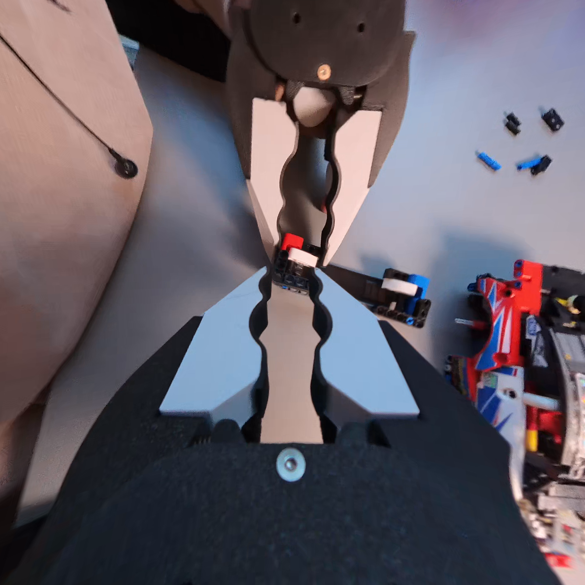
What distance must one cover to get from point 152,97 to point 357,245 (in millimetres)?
207

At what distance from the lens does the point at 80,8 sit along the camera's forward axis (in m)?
0.134

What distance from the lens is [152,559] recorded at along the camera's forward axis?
0.126ft

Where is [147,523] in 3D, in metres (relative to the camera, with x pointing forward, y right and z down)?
(0.042, -0.025, 0.039)

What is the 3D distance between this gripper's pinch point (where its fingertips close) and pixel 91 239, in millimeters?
131

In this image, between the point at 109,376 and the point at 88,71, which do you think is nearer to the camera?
the point at 88,71

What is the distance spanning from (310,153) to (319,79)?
94mm

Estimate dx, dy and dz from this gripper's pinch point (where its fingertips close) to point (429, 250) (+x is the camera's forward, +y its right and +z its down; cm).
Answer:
(7.3, 12.5, -2.4)

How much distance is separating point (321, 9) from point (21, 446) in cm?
31.0

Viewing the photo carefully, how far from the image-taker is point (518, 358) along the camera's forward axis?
0.574 ft

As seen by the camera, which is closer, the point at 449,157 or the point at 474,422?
the point at 474,422

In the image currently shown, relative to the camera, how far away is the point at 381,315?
206 millimetres

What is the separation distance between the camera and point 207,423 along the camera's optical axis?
0.204ft

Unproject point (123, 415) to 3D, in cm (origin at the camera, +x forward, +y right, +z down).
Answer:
(6.2, -4.3, 3.1)

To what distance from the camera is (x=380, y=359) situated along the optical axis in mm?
77

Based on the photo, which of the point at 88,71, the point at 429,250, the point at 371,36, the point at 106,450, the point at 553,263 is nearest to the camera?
the point at 106,450

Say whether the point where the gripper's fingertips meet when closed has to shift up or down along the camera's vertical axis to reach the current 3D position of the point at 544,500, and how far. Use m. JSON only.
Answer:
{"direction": "down", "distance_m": 0.153}

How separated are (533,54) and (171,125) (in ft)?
1.267

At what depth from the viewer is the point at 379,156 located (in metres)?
0.148

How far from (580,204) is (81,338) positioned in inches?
18.78

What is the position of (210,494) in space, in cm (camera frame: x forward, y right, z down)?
(4.5, -1.5, 3.7)

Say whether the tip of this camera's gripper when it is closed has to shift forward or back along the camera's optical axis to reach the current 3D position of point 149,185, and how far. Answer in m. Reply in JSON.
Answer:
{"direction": "forward", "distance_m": 0.040}

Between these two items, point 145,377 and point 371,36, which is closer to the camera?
point 145,377

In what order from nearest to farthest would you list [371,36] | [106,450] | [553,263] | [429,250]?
1. [106,450]
2. [371,36]
3. [429,250]
4. [553,263]

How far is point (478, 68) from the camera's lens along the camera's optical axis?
0.253 meters

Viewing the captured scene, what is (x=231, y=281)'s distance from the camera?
0.196 meters

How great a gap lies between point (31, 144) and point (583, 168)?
0.468 metres
